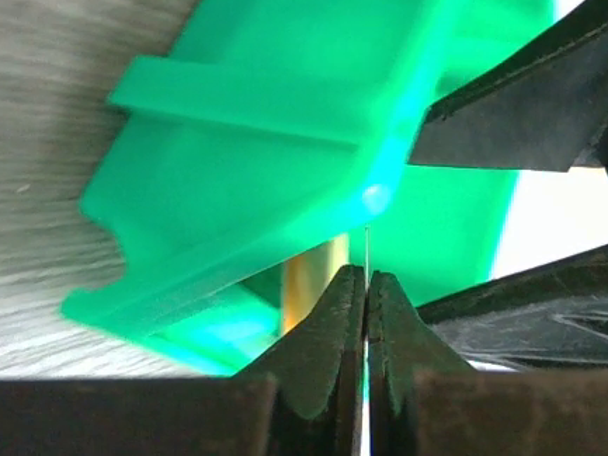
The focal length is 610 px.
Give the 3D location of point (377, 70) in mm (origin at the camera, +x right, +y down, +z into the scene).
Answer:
(15, -33, 124)

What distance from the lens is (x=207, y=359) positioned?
0.504 ft

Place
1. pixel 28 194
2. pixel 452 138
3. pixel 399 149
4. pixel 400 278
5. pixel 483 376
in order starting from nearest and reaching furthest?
pixel 483 376, pixel 399 149, pixel 28 194, pixel 452 138, pixel 400 278

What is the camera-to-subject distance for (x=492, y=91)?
6.68 inches

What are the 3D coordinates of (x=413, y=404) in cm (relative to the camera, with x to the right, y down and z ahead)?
(0.6, 1.0, 3.4)

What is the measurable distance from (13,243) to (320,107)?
2.99 inches

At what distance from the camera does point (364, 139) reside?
0.12m

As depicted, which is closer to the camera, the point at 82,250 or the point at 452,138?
the point at 82,250

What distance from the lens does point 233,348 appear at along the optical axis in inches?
6.35

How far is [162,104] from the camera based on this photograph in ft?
0.47

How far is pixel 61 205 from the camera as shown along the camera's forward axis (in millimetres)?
151

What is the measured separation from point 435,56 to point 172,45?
0.259 ft

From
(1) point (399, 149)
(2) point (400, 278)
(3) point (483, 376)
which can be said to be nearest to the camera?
(3) point (483, 376)

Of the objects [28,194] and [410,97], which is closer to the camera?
[410,97]

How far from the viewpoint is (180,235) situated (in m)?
0.13

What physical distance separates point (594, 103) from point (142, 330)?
0.467 ft

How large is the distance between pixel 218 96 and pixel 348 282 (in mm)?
51

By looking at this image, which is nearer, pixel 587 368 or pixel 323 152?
pixel 323 152

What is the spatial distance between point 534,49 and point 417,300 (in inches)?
3.72

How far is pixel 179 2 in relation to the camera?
16.8 centimetres

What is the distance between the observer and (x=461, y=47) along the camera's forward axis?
9.29 inches

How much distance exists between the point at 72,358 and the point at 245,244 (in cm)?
7.4

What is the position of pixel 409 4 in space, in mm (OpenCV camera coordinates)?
(23, -49, 129)
